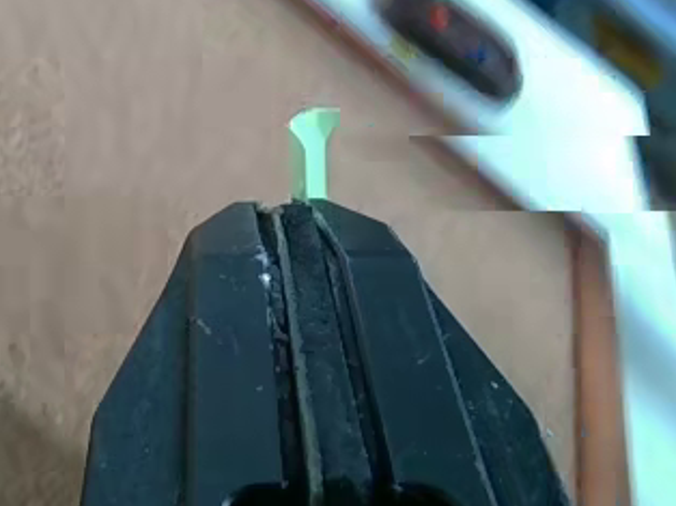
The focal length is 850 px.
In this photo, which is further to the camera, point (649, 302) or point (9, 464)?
point (649, 302)

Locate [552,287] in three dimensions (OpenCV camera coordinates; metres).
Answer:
(0.079, 0.012, 0.339)

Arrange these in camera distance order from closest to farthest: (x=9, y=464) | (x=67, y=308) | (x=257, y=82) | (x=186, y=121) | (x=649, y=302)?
(x=9, y=464) → (x=67, y=308) → (x=186, y=121) → (x=257, y=82) → (x=649, y=302)

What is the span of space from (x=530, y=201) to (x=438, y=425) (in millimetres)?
344

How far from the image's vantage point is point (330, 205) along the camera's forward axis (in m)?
0.09

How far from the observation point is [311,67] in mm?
334

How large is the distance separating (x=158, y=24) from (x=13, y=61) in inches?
2.95

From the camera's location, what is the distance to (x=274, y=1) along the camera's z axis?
36.0 cm

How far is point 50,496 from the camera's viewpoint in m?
0.14

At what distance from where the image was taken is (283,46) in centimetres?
33.3

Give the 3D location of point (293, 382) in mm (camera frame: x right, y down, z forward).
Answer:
(-4, 10, 67)

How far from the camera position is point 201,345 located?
0.07 meters

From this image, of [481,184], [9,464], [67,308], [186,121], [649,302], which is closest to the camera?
[9,464]

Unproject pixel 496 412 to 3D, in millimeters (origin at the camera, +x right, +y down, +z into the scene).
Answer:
(12, 12, 69)

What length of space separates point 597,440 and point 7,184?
0.20 metres

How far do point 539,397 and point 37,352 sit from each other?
0.17 m

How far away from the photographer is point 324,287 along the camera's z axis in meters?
0.07

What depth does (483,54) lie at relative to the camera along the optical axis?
1.544 feet

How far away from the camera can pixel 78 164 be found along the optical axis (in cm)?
20.3

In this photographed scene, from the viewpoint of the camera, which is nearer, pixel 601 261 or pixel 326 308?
pixel 326 308

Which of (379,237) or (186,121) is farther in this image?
(186,121)

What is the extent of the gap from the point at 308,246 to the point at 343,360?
15 millimetres
